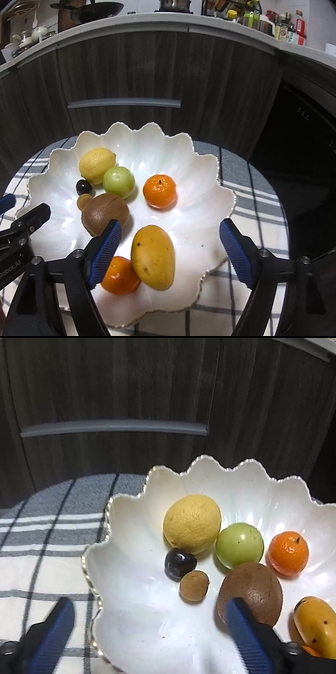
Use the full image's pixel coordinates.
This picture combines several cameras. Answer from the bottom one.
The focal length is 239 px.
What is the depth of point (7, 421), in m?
0.591
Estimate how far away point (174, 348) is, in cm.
46.6
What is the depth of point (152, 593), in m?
0.211
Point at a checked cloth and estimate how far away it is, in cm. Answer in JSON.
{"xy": [18, 576], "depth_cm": 22.3}
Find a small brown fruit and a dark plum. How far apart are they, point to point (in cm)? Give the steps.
Small brown fruit: pixel (193, 586), depth ≈ 19.9 cm
Dark plum: pixel (180, 564), depth ≈ 21.1 cm
Offset across the image ≈ 2.1 cm
Depth offset = 21.1 - 19.9 = 1.2 cm
Total distance = √(offset across the image² + depth offset²) = √(2.1² + 1.2²) = 2.4 cm
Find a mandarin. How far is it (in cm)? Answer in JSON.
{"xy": [287, 553], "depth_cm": 21.0}
